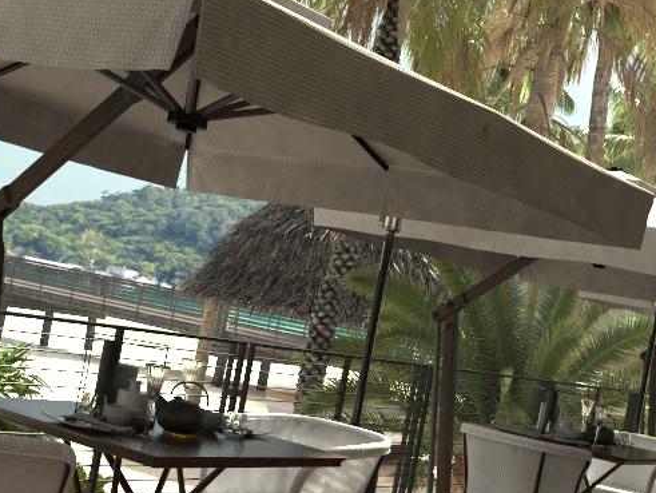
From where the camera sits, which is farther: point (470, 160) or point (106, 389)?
point (106, 389)

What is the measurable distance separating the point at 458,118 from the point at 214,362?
52.2 m

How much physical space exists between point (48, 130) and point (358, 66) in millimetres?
2611

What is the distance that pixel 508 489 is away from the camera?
5.84 metres

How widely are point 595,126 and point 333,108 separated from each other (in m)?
19.5

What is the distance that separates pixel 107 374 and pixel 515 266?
3537 mm

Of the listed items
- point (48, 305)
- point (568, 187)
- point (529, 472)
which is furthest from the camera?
point (48, 305)

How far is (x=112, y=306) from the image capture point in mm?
42033

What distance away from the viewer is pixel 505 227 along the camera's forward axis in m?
4.63

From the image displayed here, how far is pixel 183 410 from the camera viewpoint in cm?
386

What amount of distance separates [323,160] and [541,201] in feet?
5.83

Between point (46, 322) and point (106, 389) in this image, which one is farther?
point (46, 322)

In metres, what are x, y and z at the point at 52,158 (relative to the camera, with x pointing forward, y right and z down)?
(4.43, -1.00, -0.32)

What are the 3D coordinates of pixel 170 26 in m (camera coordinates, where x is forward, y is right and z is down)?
(2.42, -0.31, -0.44)

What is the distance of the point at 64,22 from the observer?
263 centimetres

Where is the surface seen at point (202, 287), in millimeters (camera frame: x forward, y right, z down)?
(23840, -2490, 836)

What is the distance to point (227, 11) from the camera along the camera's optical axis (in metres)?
2.46

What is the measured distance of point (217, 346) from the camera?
38.5 metres

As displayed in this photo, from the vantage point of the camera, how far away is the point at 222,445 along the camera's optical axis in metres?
3.83

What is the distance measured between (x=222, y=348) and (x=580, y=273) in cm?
3106

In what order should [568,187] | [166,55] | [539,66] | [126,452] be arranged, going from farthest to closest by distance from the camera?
[539,66]
[568,187]
[126,452]
[166,55]

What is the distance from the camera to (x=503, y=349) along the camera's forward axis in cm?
1313

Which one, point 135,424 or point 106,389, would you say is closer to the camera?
point 135,424
